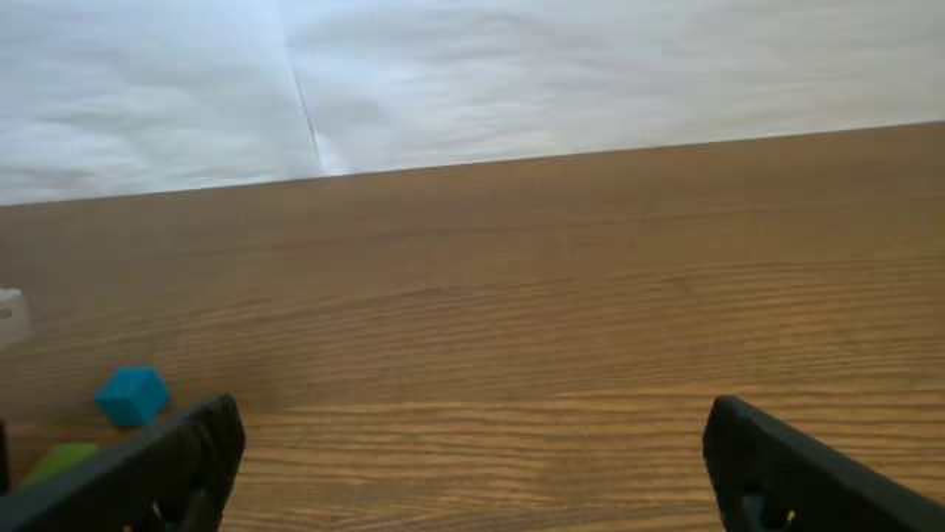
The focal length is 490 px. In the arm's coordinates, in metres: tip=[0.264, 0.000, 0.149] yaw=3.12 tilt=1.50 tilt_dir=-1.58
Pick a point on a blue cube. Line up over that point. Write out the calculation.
Blue cube: at (133, 396)
Going straight down, the gripper lands: below the image
Offset right in the image: about -0.239 m
Offset up in the image: about 0.147 m
Image right, in the arm's axes = (cos(yaw), sin(yaw)) = (cos(3.12), sin(3.12)) = (-1.000, 0.022)
Image up, in the arm's axes = (-sin(yaw), cos(yaw)) = (-0.022, -1.000)
Move = offset right * image right + offset up * image up = -0.239 * (-1.000, 0.022) + 0.147 * (-0.022, -1.000) = (0.236, -0.152) m
Target = tip + move = (0.264, 0.000) + (0.236, -0.152) = (0.500, -0.152) m
Length of the move = sqrt(0.236^2 + (-0.152)^2) = 0.281 m
Lined up before the move (within 0.02 m)? 0.281 >= 0.02, so no
